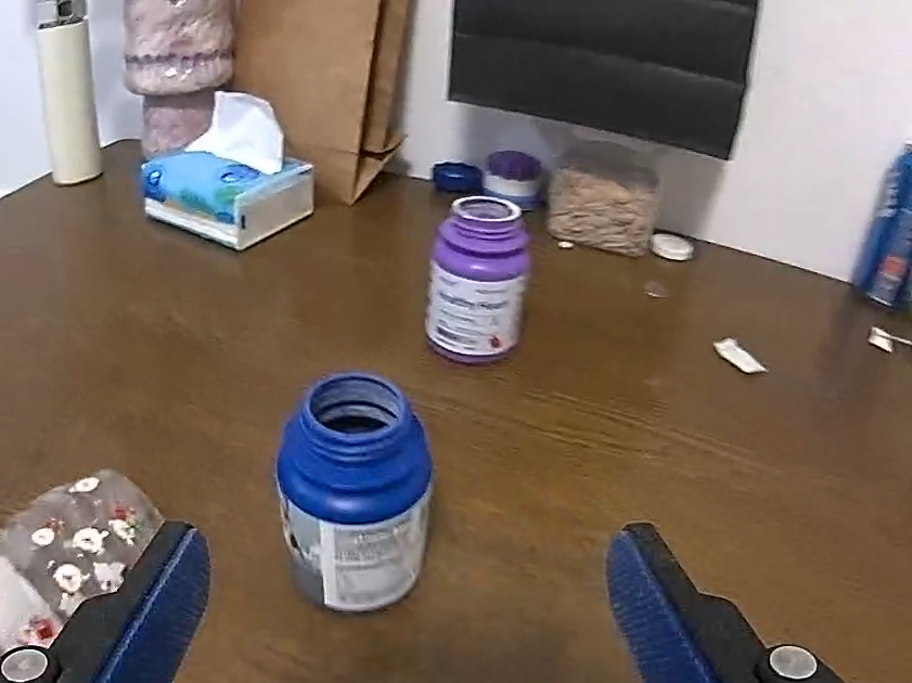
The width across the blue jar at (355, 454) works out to 5.8 centimetres.
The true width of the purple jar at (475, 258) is 5.9 centimetres.
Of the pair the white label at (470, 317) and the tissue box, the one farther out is the tissue box.
